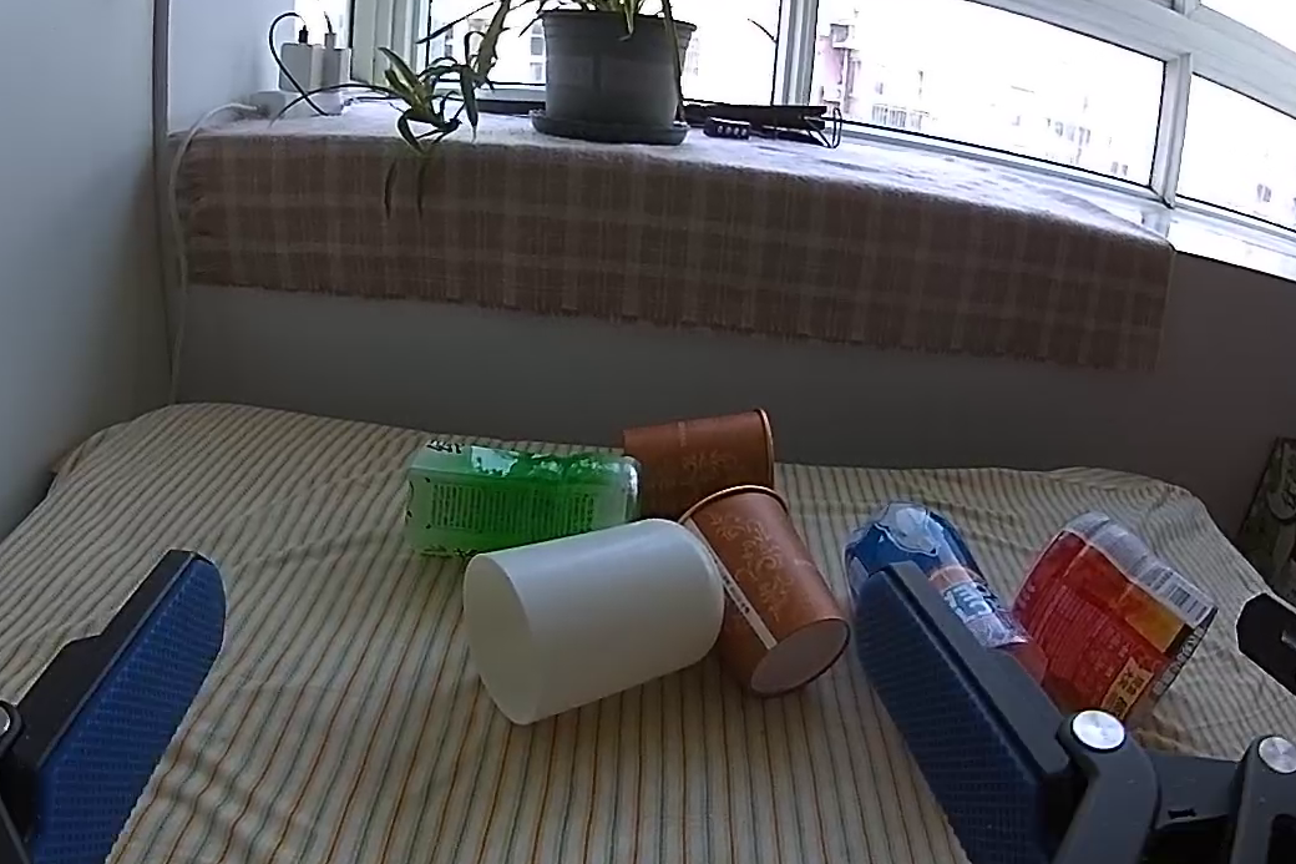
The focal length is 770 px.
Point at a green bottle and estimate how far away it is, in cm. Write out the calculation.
Location: (470, 500)
Opposite edges: (408, 497), (636, 497)
Size in the image = 636 − 408 = 228 px
Actual size ≈ 11.5 cm
Depth = focal length × actual size / size in the image = 770 × 11.5 / 228 = 38.8 cm
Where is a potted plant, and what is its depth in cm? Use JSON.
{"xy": [616, 55], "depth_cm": 63.7}
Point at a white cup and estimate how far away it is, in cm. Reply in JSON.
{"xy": [567, 624], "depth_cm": 27.4}
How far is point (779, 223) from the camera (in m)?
0.573
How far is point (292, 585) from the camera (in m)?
0.366
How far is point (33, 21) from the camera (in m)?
0.408
